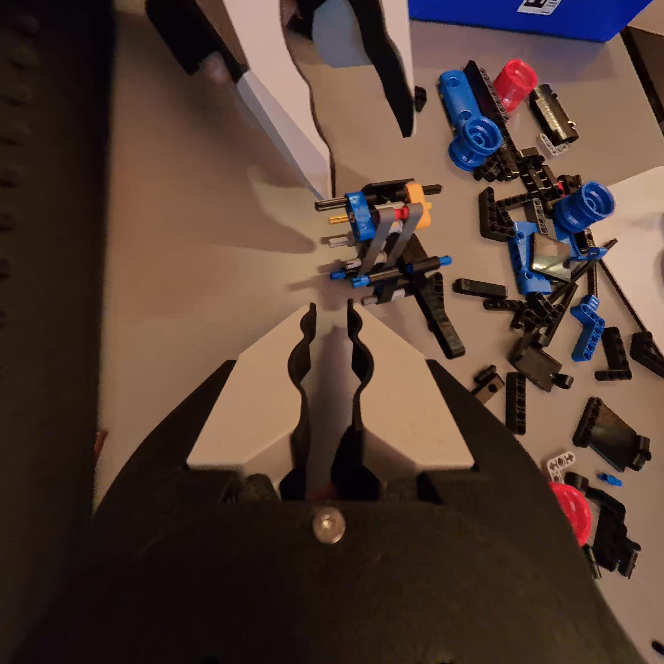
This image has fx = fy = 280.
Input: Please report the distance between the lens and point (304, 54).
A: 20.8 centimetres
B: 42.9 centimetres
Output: A
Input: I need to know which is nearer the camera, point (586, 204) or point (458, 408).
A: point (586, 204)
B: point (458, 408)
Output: B
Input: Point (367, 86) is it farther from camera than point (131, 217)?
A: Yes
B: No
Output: A
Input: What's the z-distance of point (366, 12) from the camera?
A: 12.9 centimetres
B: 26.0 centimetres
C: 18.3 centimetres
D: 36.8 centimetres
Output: A
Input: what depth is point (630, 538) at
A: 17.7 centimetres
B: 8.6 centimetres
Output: A
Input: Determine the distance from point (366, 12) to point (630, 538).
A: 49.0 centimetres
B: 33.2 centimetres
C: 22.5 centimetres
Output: B
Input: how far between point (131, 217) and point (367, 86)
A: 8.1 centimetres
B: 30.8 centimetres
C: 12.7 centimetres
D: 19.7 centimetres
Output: D
